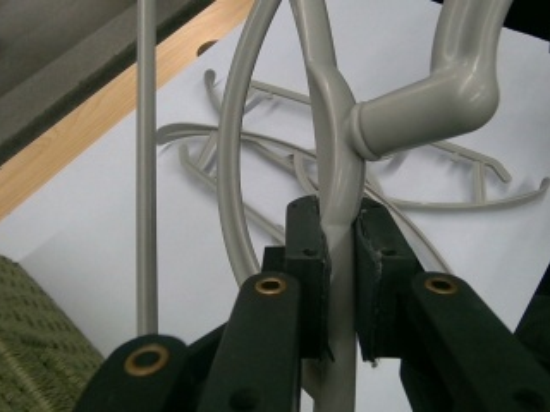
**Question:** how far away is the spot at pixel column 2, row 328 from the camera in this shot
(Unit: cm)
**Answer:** 26.4

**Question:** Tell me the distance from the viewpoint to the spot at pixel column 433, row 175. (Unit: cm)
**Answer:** 40.0

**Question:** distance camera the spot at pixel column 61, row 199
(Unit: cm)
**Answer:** 44.1

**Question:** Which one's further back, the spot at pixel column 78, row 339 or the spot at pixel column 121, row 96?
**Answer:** spot at pixel column 121, row 96

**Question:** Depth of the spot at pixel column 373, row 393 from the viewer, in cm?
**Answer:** 31.1

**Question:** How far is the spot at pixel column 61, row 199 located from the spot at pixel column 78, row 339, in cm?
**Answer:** 17.3

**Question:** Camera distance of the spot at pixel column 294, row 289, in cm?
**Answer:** 7.3

